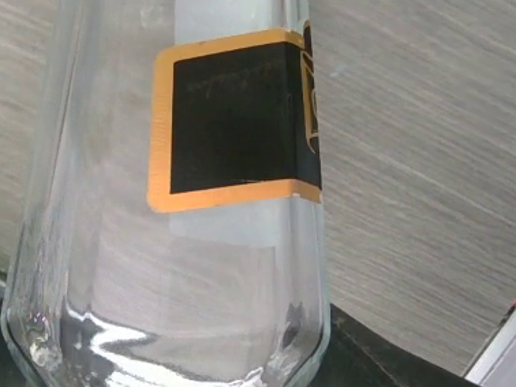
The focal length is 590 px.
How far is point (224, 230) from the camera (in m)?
0.118
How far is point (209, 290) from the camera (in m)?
0.116
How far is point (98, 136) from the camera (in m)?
0.127
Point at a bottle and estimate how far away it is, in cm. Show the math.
Location: (164, 308)
Edges: (22, 232), (322, 232)
Apparent span = 322 - 22 = 300 px
True span ≈ 6.3 cm
Depth = focal length * true span / apparent span = 590 * 6.3 / 300 = 12.4 cm
